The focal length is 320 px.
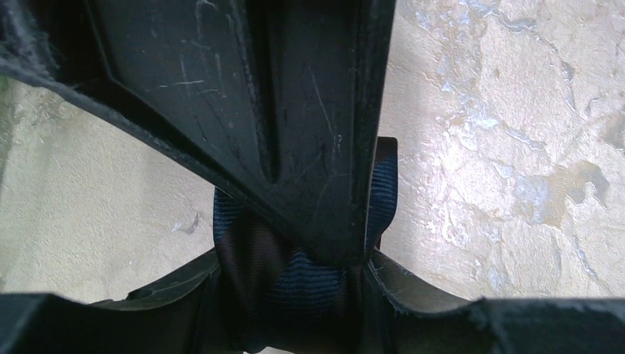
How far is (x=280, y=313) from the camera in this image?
97mm

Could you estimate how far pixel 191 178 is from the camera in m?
0.160

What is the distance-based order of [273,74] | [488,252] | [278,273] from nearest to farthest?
[273,74]
[278,273]
[488,252]

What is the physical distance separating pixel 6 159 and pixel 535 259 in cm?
27.3

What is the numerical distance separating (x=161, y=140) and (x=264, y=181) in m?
0.026

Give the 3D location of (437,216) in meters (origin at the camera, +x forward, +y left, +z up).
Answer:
(0.157, -0.060, -0.019)

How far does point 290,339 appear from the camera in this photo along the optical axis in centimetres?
10.2

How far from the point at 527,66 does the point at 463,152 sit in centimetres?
5.8

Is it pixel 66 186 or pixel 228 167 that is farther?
pixel 66 186

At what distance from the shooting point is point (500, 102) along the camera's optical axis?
0.534ft

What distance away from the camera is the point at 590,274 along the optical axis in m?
0.153

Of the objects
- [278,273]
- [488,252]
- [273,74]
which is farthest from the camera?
[488,252]

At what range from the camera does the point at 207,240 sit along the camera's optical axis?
157 millimetres

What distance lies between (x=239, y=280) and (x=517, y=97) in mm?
160

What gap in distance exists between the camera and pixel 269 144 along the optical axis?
0.244ft

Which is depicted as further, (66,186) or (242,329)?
(66,186)

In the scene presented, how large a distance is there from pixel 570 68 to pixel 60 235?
275 mm

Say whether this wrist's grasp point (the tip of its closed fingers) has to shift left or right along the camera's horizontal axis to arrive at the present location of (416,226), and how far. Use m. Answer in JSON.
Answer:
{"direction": "right", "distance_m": 0.057}

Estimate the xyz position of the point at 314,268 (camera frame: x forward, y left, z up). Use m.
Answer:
(0.095, 0.001, -0.027)

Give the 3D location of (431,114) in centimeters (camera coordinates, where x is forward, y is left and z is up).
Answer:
(16.3, -5.9, 3.2)

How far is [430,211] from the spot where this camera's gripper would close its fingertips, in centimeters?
6.5

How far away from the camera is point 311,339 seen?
0.101 m

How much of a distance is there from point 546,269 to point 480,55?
113 millimetres

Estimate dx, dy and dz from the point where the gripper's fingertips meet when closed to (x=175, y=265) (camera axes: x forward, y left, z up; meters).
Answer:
(0.008, 0.062, -0.019)

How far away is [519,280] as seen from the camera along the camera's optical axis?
0.153m

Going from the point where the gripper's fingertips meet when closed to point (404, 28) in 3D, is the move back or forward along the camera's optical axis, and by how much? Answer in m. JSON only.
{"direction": "forward", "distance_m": 0.019}
